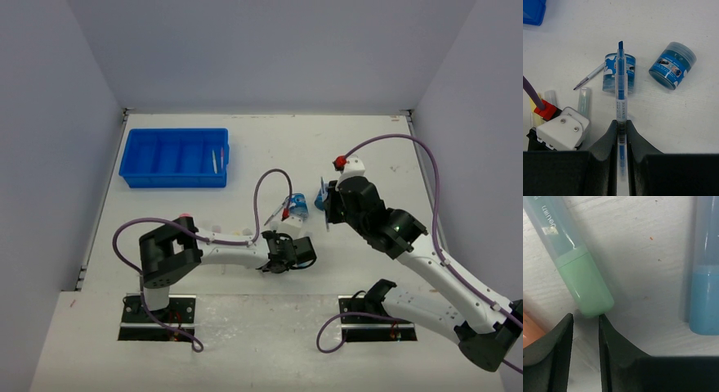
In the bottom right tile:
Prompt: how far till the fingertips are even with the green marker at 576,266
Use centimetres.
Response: around 1.6 cm

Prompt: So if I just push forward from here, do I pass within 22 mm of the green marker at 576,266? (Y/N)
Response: N

